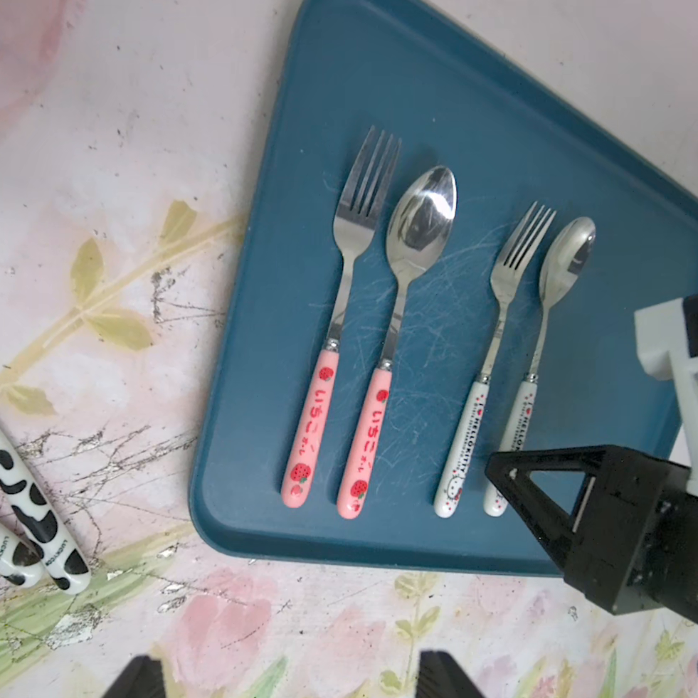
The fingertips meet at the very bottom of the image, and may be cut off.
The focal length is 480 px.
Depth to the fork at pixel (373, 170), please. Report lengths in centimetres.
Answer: Around 23.8 centimetres
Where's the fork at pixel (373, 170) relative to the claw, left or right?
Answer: Right
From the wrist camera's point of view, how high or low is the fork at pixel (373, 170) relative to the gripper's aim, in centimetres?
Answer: Up by 8.1 centimetres
